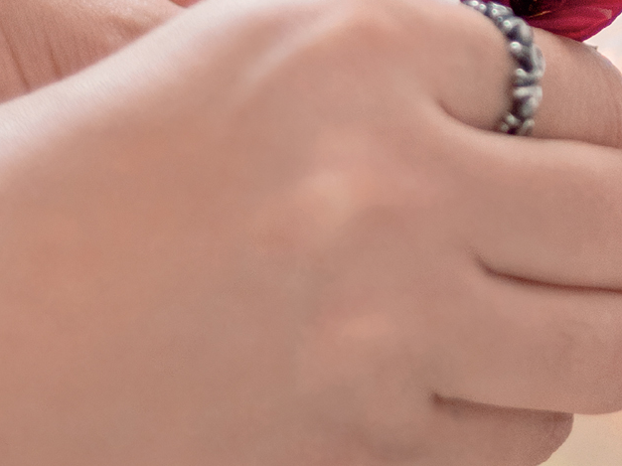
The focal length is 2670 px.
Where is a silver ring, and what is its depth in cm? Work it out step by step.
Pixel: (520, 67)
Opposite edges: (498, 2), (531, 130)
Span in the image = sqrt((531 - 498)**2 + (130 - 2)**2) = 132 px
Real span ~ 2.0 cm
Depth = focal length * real span / span in the image = 2670 * 2.0 / 132 = 40.5 cm
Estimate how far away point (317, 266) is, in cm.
38.1
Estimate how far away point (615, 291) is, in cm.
41.0
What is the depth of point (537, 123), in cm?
40.1
